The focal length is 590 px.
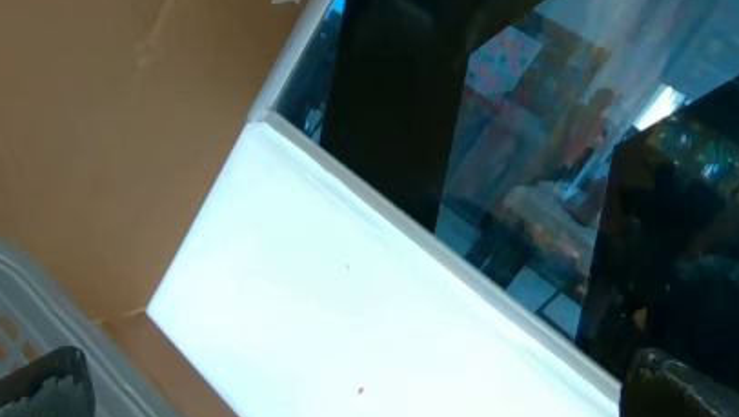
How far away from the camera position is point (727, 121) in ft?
1.99

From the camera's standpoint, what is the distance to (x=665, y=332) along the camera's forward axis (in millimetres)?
653

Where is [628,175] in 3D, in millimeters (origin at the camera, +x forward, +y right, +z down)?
(651, 283, -36)

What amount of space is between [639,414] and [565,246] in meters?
0.62

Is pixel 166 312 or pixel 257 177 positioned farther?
pixel 166 312

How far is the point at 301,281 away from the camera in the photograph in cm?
82.0

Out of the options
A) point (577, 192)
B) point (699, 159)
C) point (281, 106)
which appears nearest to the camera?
point (699, 159)

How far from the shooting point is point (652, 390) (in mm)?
89

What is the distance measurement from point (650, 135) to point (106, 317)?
0.76 metres

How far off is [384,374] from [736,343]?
392 mm

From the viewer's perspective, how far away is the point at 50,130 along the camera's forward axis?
0.58m

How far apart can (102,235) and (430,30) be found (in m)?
0.49

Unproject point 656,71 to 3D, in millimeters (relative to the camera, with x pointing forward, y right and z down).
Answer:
(629, 306, -146)

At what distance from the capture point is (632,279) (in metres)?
0.66

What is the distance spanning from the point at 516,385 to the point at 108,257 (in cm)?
53.8

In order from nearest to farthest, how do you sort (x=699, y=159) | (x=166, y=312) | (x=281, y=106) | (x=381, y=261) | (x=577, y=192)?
1. (x=699, y=159)
2. (x=577, y=192)
3. (x=381, y=261)
4. (x=281, y=106)
5. (x=166, y=312)

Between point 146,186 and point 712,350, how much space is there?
67.7cm

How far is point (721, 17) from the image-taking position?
0.60 m

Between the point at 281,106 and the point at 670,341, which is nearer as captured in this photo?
the point at 670,341

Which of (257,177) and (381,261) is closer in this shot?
(381,261)

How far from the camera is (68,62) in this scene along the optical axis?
0.55m

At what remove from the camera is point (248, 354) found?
0.86 m

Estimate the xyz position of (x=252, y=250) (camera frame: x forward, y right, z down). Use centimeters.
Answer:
(85.1, -16.9, 5.9)
